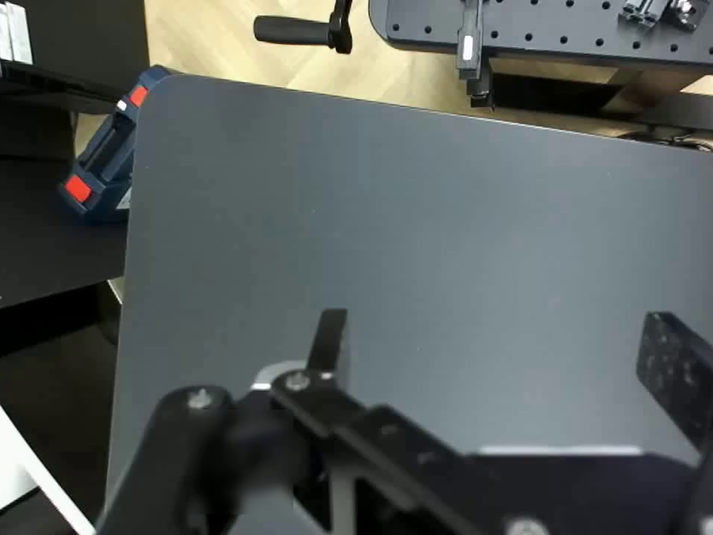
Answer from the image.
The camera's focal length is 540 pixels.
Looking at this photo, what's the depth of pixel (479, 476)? ~3.1 inches.
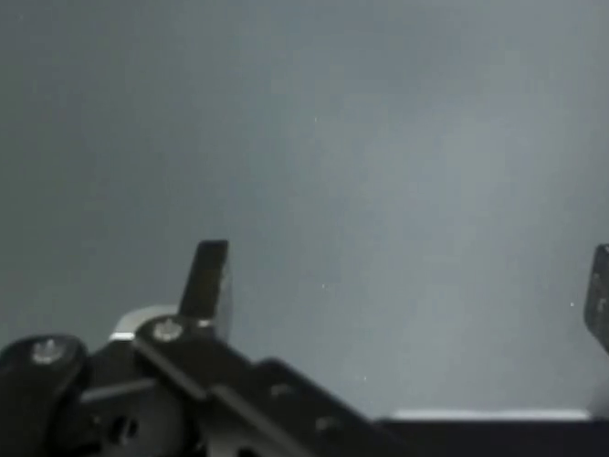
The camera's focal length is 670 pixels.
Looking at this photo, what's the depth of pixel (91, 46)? ~20.2 inches.
